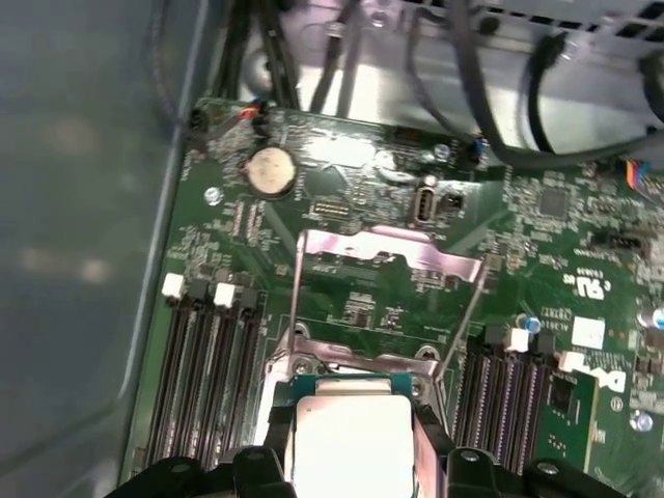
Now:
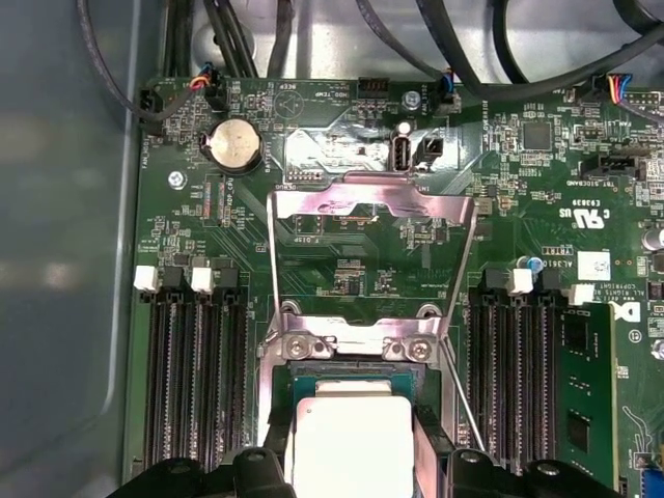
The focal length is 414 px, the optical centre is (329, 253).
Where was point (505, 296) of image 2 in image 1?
[501, 350]
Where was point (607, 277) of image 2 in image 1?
[599, 345]
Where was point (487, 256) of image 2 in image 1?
[489, 309]
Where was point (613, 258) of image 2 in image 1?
[607, 329]
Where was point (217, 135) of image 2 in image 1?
[256, 160]
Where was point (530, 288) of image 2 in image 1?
[525, 349]
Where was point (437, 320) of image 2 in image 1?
[434, 363]
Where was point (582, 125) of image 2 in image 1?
[597, 198]
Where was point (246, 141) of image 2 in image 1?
[282, 170]
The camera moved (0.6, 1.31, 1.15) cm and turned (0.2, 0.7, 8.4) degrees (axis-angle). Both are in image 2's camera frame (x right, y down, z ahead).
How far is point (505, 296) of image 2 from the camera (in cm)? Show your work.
Same point in image 1: (501, 350)
Lens distortion: small
Without the rotation = (501, 350) rotated by (-0.2, -0.7, -8.4) degrees = (508, 325)
Disparity in y = 325 - 296 = 29 px
Pixels from centre = 325 - 253 = 72 px
Depth = (focal length * move down - pixels from centre * move ahead) / disparity = (414 * 1.31 - 72 * 1.15) / 29 = (542.34 - 82.8) / 29 = 459.54 / 29 = 15.8 cm
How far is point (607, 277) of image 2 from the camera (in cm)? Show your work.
Same point in image 1: (599, 345)
Lens distortion: small
Without the rotation = (599, 345) rotated by (-0.2, -0.7, -8.4) degrees = (603, 306)
Disparity in y = 306 - 277 = 29 px
Pixels from centre = 306 - 253 = 53 px
Depth = (focal length * move down - pixels from centre * move ahead) / disparity = (414 * 1.31 - 53 * 1.15) / 29 = (542.34 - 60.95) / 29 = 481.39 / 29 = 16.6 cm
